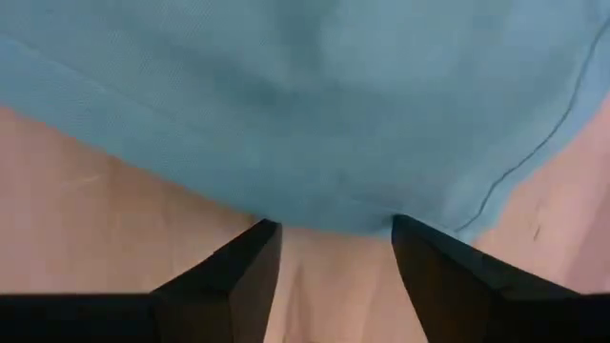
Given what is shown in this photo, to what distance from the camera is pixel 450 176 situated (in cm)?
10.9

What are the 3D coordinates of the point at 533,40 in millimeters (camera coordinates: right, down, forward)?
(71, -42, 96)

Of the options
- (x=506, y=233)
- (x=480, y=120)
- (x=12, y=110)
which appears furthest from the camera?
(x=506, y=233)

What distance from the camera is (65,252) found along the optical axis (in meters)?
0.089

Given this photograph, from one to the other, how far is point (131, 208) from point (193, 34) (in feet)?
0.168

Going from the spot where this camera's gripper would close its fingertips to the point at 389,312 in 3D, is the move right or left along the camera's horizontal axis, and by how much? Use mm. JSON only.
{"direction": "right", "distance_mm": 23}

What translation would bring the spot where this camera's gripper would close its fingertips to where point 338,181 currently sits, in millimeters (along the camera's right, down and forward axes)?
(0, -16, -7)

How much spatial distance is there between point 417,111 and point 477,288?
5.6 centimetres

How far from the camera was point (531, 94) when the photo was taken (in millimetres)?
102

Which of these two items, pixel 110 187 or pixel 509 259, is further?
pixel 509 259

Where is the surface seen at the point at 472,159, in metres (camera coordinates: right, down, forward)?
(0.058, -0.005, 0.108)

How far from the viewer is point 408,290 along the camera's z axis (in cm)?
9.4

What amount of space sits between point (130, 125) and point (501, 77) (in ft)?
0.370

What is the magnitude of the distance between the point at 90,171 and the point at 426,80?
0.100 metres

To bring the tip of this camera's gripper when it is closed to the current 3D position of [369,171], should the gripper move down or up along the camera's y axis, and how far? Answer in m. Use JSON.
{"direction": "up", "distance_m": 0.019}

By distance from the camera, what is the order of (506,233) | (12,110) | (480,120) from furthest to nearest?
1. (506,233)
2. (480,120)
3. (12,110)

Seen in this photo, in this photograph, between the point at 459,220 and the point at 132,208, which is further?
the point at 459,220

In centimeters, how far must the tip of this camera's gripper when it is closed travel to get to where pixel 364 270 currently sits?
2.1

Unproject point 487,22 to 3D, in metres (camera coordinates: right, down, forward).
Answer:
(0.054, -0.045, 0.091)

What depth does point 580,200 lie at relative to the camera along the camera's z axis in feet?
0.408

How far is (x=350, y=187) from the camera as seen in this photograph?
0.341 feet

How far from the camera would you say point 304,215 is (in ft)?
0.338

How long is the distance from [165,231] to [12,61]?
0.056m

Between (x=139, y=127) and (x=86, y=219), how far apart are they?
31 mm

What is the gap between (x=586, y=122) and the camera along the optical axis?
11.1 cm

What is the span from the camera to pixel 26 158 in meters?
0.078

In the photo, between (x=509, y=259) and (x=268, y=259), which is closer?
(x=268, y=259)
